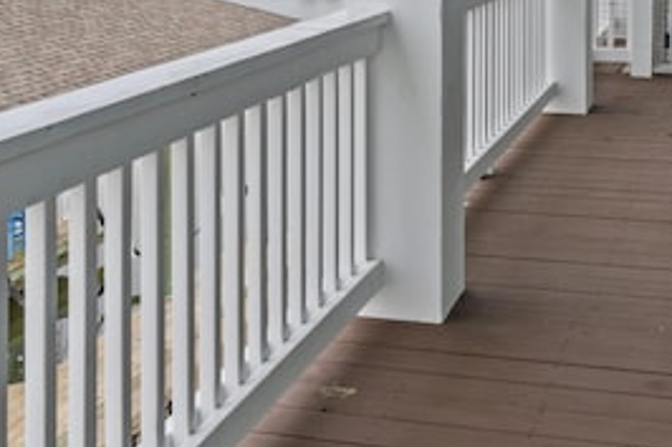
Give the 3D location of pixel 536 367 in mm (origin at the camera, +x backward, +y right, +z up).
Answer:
(-3178, 506, -363)

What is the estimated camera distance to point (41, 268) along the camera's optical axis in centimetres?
196

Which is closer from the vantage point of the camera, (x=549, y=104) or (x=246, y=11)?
(x=246, y=11)

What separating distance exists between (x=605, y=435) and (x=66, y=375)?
48.1 inches

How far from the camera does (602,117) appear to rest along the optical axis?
6.64 m

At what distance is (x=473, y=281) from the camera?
3884mm

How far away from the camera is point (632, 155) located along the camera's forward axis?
18.6 ft

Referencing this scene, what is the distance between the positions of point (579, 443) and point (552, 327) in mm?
757

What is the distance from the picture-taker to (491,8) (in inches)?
206

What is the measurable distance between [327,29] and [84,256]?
113cm

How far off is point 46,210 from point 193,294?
785 millimetres

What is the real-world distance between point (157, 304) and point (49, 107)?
25.4 inches

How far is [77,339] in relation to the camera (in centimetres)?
210

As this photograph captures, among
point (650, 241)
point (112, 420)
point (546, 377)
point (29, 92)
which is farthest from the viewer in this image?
point (650, 241)

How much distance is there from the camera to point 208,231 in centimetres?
249

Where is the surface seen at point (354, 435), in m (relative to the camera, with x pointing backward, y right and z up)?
(-2.81, 0.04, -0.46)

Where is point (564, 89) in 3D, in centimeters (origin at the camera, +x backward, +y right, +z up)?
(-675, 124, 72)

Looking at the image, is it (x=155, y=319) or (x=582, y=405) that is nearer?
(x=155, y=319)

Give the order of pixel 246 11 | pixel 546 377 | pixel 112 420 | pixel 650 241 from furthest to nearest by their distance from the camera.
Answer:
pixel 650 241 > pixel 546 377 > pixel 112 420 > pixel 246 11

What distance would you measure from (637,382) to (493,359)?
0.38 metres

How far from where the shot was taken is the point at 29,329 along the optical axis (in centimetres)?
192

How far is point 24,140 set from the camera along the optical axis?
1.72m

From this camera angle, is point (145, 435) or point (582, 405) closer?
point (145, 435)
